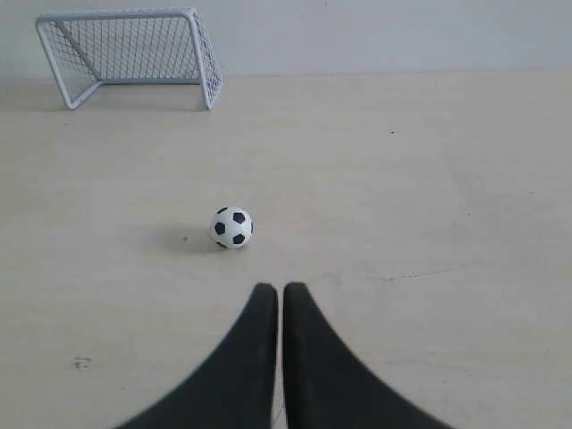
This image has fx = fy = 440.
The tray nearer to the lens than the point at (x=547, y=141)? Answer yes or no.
not visible

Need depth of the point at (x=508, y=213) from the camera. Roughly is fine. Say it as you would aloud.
thirty-nine centimetres

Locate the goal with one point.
(x=130, y=56)

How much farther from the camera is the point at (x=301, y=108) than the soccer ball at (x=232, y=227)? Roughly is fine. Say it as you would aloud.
twenty-three centimetres

